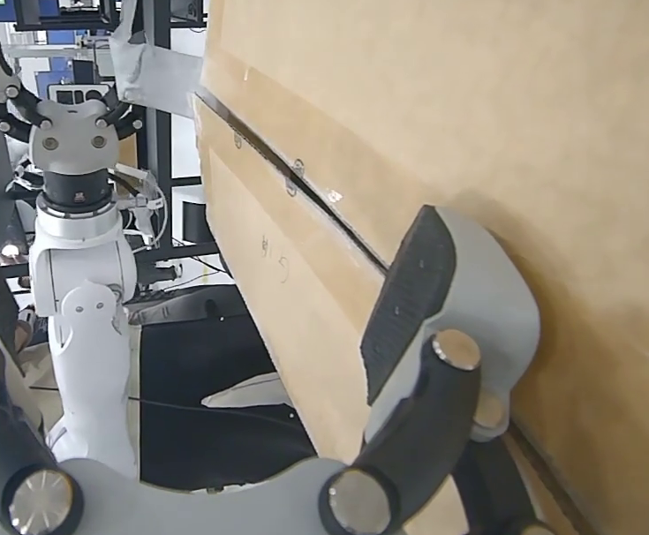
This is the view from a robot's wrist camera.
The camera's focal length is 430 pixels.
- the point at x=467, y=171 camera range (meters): 0.108
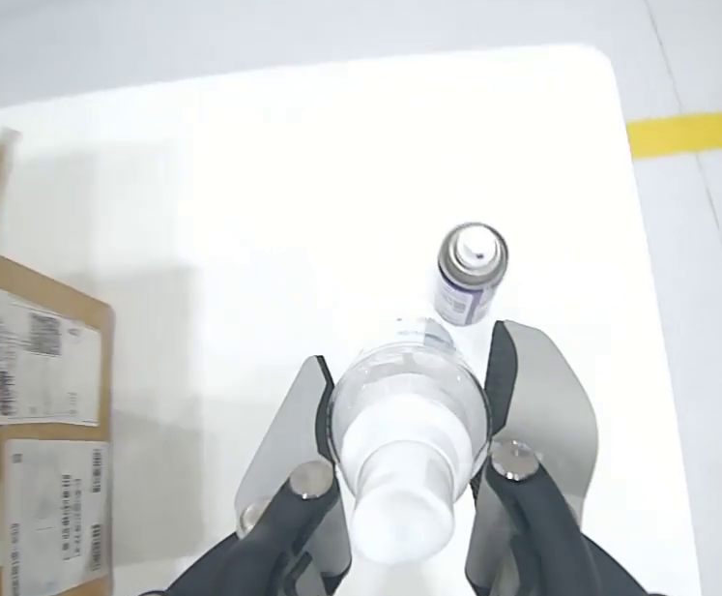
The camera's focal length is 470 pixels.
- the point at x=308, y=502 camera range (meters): 0.084
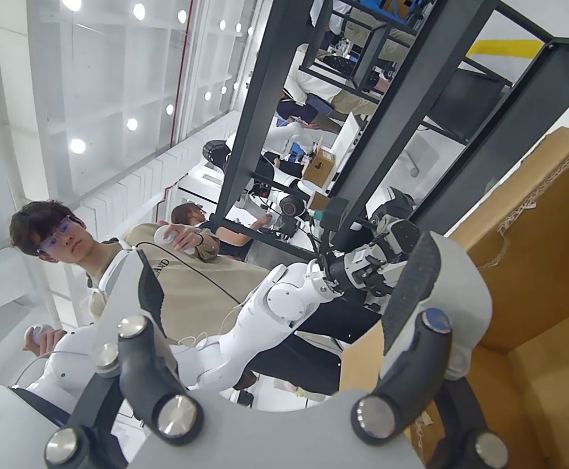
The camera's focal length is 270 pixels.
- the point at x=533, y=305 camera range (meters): 0.265
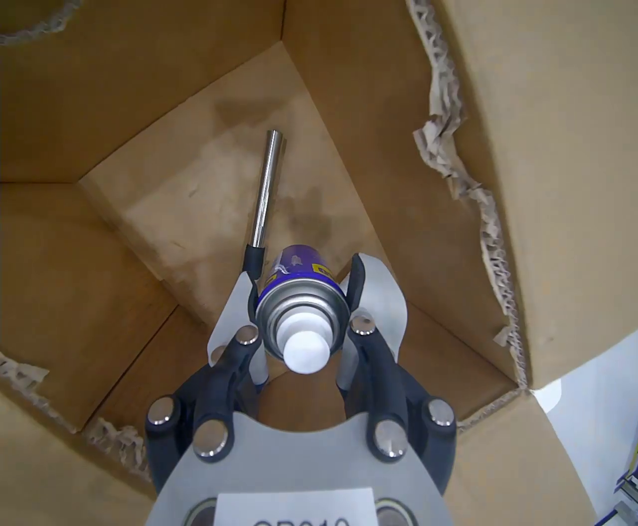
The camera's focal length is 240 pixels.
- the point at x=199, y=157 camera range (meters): 0.214
